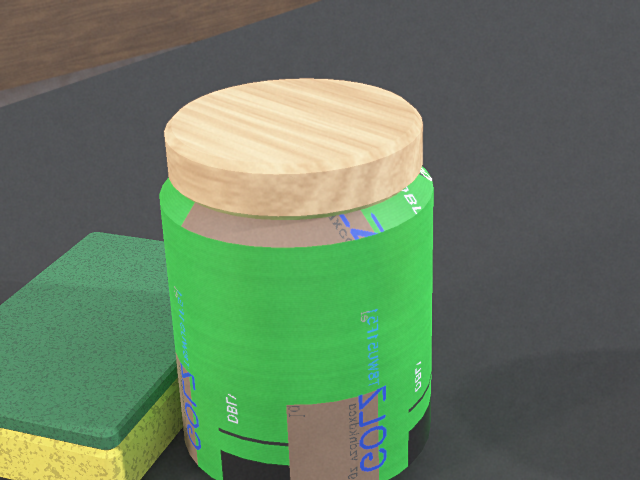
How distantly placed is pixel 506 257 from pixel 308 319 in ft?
0.592

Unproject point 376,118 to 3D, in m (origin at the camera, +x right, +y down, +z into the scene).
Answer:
(0.015, -0.032, 0.298)

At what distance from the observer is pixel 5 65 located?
3.291m

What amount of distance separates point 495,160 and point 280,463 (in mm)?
269

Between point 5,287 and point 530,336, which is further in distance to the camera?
point 5,287

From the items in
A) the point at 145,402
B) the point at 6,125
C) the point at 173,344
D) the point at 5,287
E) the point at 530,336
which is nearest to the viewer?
the point at 145,402

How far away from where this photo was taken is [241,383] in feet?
0.977

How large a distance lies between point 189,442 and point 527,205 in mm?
219

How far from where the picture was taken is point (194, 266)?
0.954 ft

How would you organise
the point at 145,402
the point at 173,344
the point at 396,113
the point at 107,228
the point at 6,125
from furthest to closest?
the point at 6,125 → the point at 107,228 → the point at 173,344 → the point at 145,402 → the point at 396,113

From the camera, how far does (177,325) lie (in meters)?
0.311

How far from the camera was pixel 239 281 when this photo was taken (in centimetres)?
28.4

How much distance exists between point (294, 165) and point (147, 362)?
0.099m

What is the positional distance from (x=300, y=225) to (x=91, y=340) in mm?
106

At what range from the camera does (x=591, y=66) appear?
66.1 centimetres

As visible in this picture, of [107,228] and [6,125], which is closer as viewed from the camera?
[107,228]

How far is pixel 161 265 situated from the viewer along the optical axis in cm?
39.7

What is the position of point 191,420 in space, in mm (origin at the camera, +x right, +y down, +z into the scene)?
(-36, 51, 321)

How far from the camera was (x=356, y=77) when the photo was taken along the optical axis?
2.155 feet

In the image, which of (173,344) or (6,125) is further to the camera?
(6,125)

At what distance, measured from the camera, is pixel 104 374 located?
1.101 ft

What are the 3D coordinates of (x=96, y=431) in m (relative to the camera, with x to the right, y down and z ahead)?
(-0.061, 0.052, 0.310)

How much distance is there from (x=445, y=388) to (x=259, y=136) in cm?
12.2
